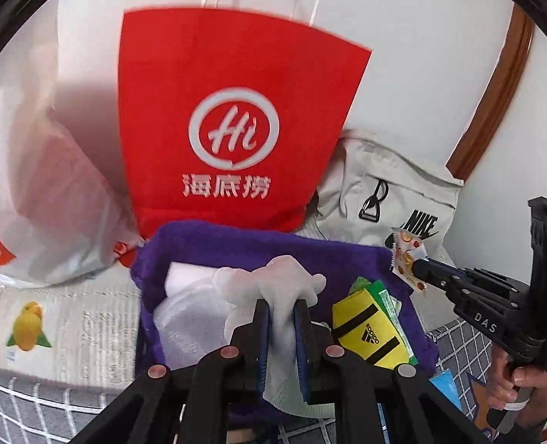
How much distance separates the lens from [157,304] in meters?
0.190

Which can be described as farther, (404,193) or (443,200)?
(443,200)

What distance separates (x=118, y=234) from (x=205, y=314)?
0.548 ft

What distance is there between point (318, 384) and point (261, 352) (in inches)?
0.93

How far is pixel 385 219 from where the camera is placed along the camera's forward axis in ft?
1.057

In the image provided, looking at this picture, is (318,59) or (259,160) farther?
(259,160)

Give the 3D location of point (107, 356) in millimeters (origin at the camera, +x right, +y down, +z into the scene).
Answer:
(-171, 130, 165)

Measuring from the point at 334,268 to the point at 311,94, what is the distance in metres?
0.224

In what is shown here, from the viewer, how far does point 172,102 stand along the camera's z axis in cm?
17.3

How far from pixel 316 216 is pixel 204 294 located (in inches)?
9.46

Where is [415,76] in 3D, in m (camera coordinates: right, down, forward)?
(0.263, -0.287, 0.325)

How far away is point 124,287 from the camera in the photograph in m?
0.226

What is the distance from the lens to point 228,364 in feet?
0.210

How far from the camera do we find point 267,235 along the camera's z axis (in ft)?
0.964

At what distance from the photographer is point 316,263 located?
1.024 ft

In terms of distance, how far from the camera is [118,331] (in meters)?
0.188

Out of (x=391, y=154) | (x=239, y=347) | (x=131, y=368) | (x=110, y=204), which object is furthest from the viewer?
(x=391, y=154)
